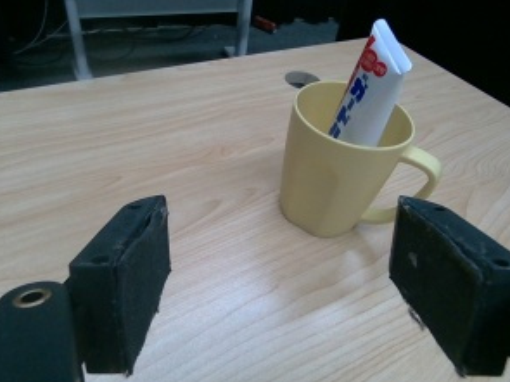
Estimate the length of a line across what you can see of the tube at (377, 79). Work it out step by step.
Real size ≈ 6.5 cm
Edge pixels: (351, 143), (395, 38)
Size in the image = sqrt((395 - 351)^2 + (143 - 38)^2) = 114 px
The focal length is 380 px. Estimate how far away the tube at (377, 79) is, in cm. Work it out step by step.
Depth = focal length * real size / size in the image = 380 * 6.5 / 114 = 21.7 cm
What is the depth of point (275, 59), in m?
0.533
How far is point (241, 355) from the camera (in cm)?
23.9
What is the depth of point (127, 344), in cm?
7.2
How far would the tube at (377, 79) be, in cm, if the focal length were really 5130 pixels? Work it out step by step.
Depth = focal length * real size / size in the image = 5130 * 6.5 / 114 = 292.5 cm
